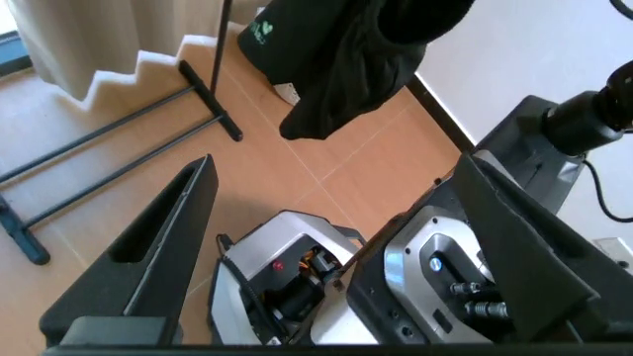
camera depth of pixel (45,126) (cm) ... 110
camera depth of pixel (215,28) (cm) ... 137
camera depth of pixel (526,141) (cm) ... 50
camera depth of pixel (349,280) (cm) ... 36
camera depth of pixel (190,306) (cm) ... 110
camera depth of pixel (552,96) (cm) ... 135
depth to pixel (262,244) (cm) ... 99
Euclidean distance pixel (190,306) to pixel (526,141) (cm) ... 109
